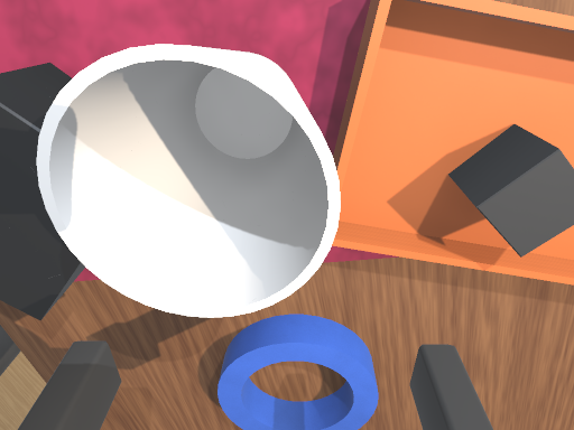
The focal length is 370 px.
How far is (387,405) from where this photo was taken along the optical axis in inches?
11.41

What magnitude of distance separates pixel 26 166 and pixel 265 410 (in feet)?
0.743

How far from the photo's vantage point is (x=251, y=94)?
174mm

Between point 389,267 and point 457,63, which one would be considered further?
point 389,267

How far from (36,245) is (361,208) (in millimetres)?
156

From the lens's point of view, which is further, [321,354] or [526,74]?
[321,354]

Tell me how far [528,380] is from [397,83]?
9.42 inches

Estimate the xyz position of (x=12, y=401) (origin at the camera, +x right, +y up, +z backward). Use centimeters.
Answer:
(-118.7, -80.8, -161.5)

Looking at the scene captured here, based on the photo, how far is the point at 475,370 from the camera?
26.6 cm

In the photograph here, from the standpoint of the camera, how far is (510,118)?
17.6cm

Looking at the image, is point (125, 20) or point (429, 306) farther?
point (429, 306)

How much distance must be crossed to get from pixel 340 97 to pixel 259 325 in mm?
153

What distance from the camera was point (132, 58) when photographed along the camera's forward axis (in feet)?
0.254

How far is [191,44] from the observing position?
168 mm

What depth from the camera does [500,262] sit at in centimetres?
19.7

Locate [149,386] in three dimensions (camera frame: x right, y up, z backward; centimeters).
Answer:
(-10.7, -13.4, -29.0)

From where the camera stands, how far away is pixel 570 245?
20.9cm
